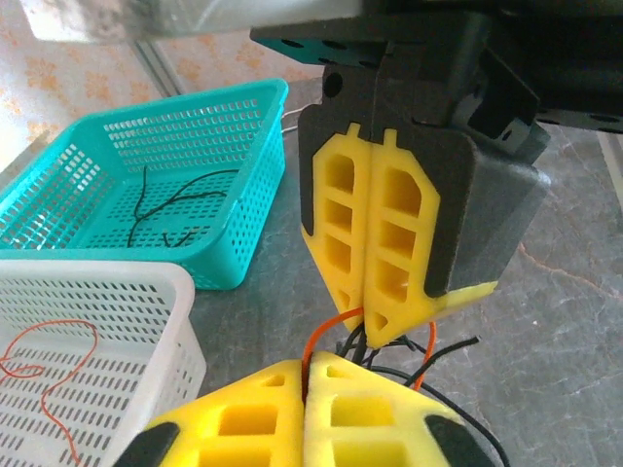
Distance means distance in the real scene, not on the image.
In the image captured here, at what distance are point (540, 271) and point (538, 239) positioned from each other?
0.033 metres

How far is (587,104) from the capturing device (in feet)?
0.297

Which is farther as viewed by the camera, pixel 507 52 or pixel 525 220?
pixel 525 220

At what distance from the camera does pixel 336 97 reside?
9.6cm

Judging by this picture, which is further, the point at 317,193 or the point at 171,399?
the point at 171,399

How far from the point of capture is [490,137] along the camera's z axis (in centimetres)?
8.8

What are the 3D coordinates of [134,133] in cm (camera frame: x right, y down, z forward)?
(-24.5, -14.3, 54.2)

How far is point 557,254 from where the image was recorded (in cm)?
31.5

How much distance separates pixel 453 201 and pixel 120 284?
30.1cm

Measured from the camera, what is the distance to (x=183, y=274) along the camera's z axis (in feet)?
0.914

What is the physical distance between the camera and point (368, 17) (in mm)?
83

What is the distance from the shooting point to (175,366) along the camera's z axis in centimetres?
27.0

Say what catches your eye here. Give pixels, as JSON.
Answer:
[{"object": "red cable", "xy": [313, 339]}]

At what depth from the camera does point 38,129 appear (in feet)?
1.858

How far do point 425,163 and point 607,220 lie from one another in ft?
1.092

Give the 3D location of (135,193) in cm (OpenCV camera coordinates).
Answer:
(-25.5, -6.2, 56.9)

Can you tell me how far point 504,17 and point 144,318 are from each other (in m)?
0.337

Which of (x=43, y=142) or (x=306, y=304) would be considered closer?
(x=306, y=304)
